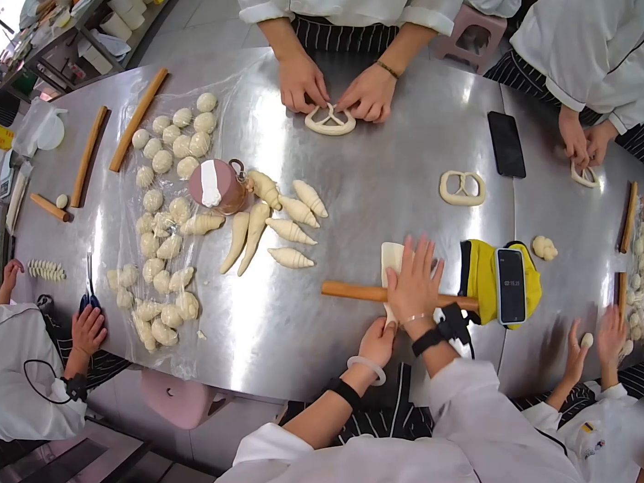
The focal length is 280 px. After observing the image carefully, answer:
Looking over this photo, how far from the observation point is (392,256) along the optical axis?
1.669ft

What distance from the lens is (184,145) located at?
1.701ft

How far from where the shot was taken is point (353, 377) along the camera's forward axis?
0.386m

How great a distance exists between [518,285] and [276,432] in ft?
1.693

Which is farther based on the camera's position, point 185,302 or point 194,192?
point 185,302

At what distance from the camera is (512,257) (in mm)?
485

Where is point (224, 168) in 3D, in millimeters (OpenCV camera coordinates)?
(-161, -120, 433)

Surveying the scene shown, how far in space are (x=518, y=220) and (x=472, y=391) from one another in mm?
405

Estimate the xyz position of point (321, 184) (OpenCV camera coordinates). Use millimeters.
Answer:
(-1, -110, 534)

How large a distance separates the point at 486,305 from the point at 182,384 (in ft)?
3.024

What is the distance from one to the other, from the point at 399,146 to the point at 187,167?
1.401 feet

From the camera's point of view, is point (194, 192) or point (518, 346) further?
point (518, 346)

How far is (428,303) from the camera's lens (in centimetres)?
45.1

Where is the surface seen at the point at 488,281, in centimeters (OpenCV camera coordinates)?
(32.6, 7.6, 48.3)

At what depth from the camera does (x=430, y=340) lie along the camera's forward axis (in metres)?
0.398

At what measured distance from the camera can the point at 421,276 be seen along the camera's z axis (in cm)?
46.6

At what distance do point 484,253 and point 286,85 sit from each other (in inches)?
20.03

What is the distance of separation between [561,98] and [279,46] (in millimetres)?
630

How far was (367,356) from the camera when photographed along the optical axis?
16.06 inches

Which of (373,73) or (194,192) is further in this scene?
(373,73)

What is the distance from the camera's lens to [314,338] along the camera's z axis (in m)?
0.499
